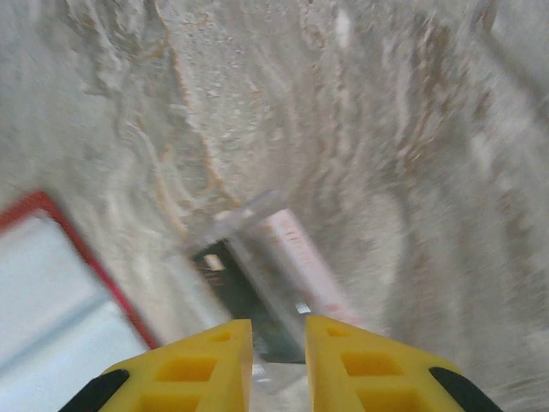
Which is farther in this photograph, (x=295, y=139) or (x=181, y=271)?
(x=295, y=139)

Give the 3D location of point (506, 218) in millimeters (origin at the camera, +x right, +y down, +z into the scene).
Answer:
(195, 10, 280)

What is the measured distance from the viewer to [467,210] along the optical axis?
10.83 inches

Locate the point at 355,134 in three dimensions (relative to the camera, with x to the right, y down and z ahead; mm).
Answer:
(63, -57, 263)

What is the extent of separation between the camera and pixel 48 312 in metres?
0.210

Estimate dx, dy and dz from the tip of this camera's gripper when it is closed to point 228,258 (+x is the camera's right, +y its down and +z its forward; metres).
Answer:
(-0.032, -0.001, 0.128)

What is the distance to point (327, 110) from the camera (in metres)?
0.260

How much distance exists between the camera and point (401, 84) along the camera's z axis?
273 mm

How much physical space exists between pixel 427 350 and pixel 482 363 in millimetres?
50

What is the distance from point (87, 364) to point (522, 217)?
0.352m

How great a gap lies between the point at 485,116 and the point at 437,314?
0.564ft

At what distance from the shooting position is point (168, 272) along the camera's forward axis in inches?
9.15

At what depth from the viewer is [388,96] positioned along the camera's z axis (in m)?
0.270

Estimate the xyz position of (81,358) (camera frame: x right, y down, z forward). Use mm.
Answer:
(-124, 97, 212)

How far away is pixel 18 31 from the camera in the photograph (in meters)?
0.227

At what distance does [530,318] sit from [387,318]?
0.426ft

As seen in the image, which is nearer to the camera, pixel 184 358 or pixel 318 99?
pixel 184 358

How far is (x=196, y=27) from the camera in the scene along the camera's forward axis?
0.812 ft

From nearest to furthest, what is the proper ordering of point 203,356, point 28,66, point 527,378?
point 203,356 → point 28,66 → point 527,378

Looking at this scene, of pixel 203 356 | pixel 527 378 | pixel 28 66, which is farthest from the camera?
pixel 527 378

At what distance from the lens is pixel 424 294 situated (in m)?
0.264

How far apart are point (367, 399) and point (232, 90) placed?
230mm

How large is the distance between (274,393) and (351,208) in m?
0.147

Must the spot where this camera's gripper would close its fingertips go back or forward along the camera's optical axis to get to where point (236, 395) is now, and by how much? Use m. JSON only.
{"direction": "back", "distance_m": 0.028}

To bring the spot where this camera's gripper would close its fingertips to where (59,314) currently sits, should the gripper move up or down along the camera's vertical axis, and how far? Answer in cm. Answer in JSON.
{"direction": "down", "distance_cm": 3.3}

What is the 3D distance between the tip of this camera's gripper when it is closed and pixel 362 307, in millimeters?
178

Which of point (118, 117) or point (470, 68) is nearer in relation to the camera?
point (118, 117)
